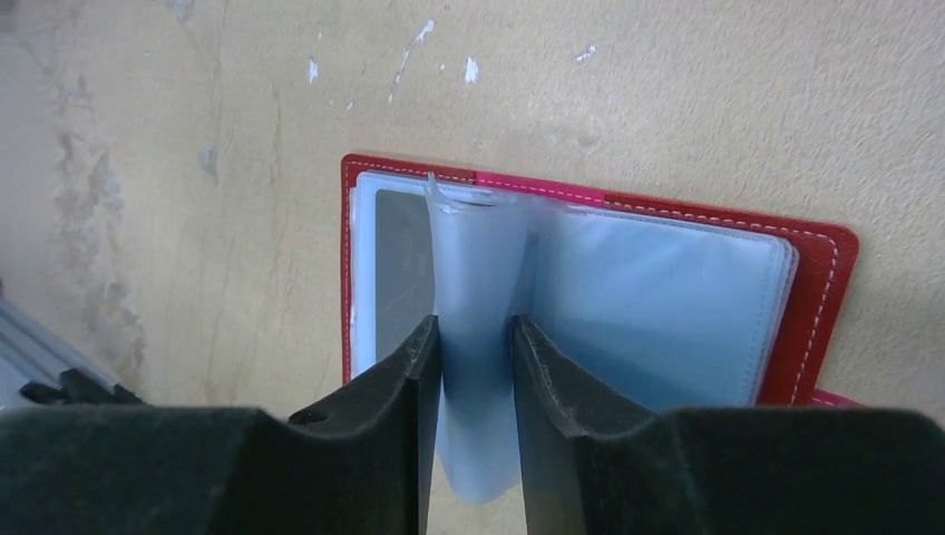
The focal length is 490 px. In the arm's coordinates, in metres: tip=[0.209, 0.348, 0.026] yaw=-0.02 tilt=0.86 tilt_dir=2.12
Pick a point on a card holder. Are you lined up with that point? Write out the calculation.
Card holder: at (824, 293)
Where the gripper would land if lowered vertically: (476, 324)
Gap right in the picture: about 0.088 m
Gap up in the picture: about 0.018 m
Picture right, in the arm's axes = (cos(yaw), sin(yaw)) = (cos(-0.02), sin(-0.02)) = (1.000, -0.020)
Picture up, in the arm's axes = (-sin(yaw), cos(yaw)) = (0.020, 1.000)
Move = gap right * picture right + gap up * picture up = 0.088 * (1.000, -0.020) + 0.018 * (0.020, 1.000) = (0.088, 0.016) m
New position = tip + move = (0.209, 0.348) + (0.088, 0.016) = (0.297, 0.364) m
Distance to move = sqrt(0.088^2 + 0.016^2) = 0.089 m
Lined up (within 0.02 m)? 0.089 >= 0.02, so no
